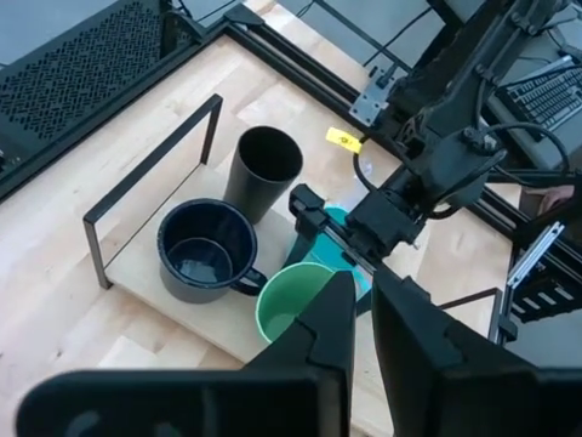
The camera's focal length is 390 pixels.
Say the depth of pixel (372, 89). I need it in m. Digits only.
0.816
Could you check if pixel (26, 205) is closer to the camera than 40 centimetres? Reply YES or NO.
NO
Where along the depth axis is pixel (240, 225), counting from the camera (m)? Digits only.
0.451
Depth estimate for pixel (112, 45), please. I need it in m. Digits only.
0.977
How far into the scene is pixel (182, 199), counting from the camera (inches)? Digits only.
20.9
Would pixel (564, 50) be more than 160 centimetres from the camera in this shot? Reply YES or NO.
NO
